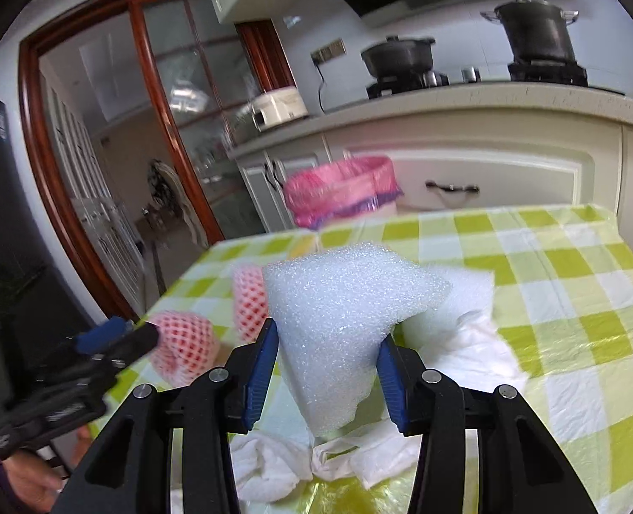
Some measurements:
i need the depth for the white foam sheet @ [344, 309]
10.3 centimetres.
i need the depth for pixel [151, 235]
442.2 centimetres.
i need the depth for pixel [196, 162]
133.1 centimetres.
